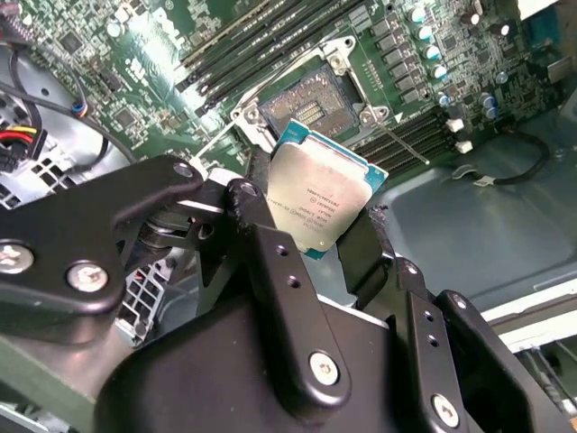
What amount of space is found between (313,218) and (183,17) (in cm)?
17.5

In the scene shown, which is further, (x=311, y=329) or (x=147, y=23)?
(x=147, y=23)

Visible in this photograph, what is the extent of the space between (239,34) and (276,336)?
0.22 m

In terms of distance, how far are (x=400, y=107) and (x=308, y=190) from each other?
158 mm

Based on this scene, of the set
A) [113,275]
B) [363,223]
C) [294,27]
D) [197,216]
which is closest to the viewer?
[113,275]

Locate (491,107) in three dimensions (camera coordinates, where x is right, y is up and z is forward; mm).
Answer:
(148, 77, 256)

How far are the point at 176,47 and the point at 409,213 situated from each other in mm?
207

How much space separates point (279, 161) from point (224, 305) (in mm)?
75

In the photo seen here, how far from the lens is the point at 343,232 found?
0.15 meters

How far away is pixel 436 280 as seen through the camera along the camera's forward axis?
0.21m

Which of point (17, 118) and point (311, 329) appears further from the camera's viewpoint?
point (17, 118)

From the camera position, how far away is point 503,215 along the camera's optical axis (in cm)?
22.1

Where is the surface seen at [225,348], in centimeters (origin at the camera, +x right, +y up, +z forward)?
(-1.1, -2.4, 6.4)

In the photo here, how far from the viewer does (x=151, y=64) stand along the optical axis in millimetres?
251

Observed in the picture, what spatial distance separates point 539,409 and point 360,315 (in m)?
0.04

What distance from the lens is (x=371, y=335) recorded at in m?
0.09

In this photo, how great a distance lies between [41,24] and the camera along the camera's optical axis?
0.24 m

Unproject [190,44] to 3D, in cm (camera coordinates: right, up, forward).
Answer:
(-6.6, 11.6, 24.3)

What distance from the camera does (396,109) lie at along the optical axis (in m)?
0.26

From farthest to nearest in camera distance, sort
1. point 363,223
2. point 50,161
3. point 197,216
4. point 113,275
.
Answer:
point 50,161 > point 363,223 > point 197,216 > point 113,275

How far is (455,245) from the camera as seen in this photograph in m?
0.22

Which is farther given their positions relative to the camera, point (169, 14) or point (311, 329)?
point (169, 14)

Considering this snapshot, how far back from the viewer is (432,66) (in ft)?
0.81
